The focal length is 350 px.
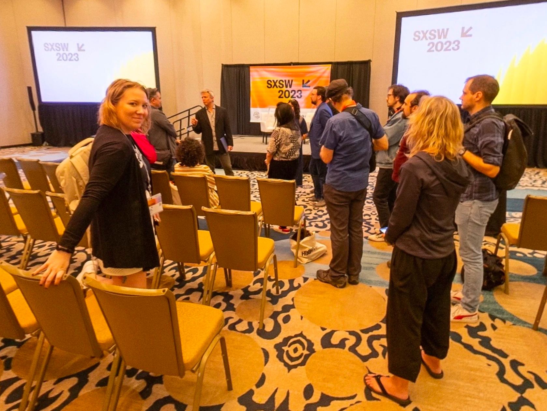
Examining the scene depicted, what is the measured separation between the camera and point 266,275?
2721 mm

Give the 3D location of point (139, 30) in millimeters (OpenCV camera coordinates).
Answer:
(-3910, -5137, 10725)

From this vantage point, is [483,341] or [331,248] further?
[331,248]

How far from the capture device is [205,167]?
4000 mm

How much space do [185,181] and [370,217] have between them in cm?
264

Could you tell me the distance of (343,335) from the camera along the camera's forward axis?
2527 mm

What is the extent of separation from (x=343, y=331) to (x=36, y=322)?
1897 mm

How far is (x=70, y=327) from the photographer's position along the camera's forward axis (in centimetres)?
174

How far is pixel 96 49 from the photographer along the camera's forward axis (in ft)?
36.6

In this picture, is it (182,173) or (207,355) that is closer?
(207,355)

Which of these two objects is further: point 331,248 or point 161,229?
point 331,248

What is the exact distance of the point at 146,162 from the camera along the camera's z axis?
9.09ft

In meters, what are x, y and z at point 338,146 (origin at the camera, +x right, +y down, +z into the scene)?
(0.54, -0.49, 2.89)

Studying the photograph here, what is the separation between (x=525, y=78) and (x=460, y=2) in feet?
8.97

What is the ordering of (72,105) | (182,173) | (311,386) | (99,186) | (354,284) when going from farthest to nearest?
(72,105), (182,173), (354,284), (311,386), (99,186)

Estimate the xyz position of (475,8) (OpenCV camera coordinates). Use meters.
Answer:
(4.42, -4.32, 7.41)

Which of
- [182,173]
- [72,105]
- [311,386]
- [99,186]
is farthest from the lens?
[72,105]

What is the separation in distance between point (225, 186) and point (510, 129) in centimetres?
257

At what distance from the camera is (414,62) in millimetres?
8282

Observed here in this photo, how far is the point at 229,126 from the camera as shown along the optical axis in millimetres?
5865

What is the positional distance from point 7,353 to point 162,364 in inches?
62.3

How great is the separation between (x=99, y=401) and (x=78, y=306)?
2.52 ft

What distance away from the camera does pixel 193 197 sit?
153 inches
